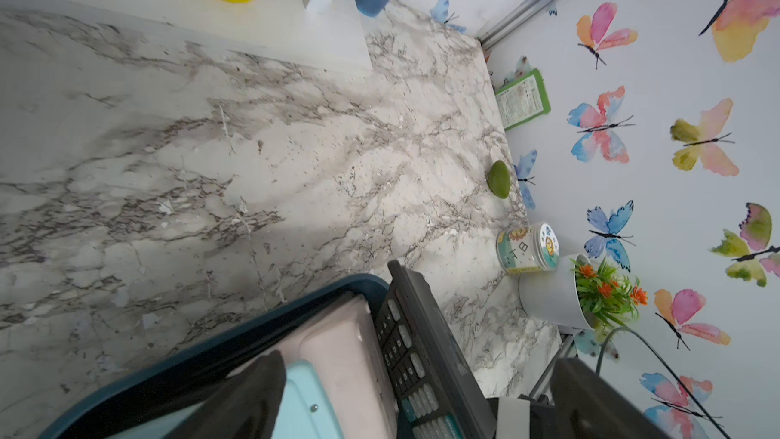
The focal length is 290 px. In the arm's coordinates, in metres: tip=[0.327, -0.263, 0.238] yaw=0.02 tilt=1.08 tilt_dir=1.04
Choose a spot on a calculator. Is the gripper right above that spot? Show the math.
Calculator: pixel (443, 403)
Going straight down, the gripper lands at: (292, 354)
Gap right in the image ≈ 0.079 m
Gap up in the image ≈ -0.028 m
Image right, in the arm's axes = (cos(yaw), sin(yaw)) = (cos(0.02), sin(0.02)) = (1.000, 0.020)
Image up, in the arm's axes = (-sin(yaw), cos(yaw)) = (-0.020, 1.000)
Move = gap right · image right + gap up · image up = 0.079 · (1.000, 0.020) + (-0.028) · (-0.020, 1.000) = (0.080, -0.026) m
Target = tip + move = (0.327, -0.263) + (0.080, -0.026) = (0.407, -0.289) m
Length of the move = √(0.080² + (-0.026)²) = 0.084 m
Lined up (within 0.02 m)? 0.084 ≥ 0.02, so no
